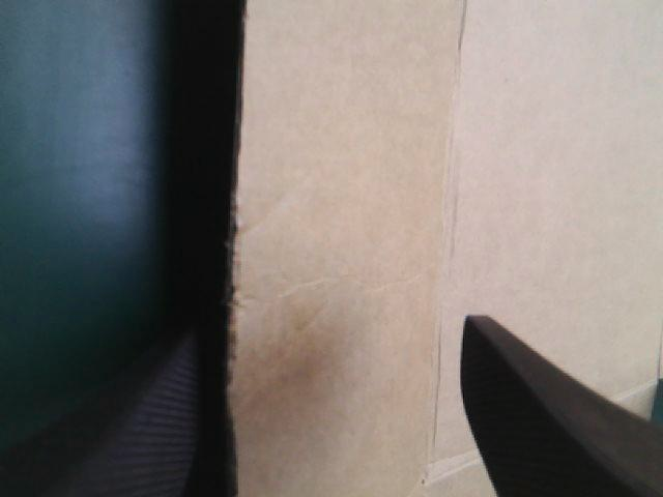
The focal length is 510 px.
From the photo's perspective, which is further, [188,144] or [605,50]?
[605,50]

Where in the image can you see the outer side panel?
[341,259]

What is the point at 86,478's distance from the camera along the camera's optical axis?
2.56 inches

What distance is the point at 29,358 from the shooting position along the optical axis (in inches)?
4.71

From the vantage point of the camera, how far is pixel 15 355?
118 millimetres

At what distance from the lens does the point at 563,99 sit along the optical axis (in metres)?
0.21

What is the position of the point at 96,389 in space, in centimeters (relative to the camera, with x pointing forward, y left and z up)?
(13.0, 5.8, -4.2)

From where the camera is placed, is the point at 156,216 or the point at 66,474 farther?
the point at 156,216

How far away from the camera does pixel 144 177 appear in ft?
0.41

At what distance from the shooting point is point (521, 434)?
0.09 metres

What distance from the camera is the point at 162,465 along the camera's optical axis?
0.306ft

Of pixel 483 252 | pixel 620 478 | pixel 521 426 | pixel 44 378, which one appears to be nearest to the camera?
pixel 620 478

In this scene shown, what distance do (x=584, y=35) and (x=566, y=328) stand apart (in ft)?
0.42

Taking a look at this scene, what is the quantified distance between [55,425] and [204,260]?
64 mm

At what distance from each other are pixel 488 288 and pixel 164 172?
5.29 inches

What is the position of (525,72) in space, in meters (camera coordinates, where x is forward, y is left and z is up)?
(0.193, -0.074, 0.056)

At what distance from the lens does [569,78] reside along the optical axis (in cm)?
20.8

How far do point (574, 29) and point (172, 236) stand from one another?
17.4 cm
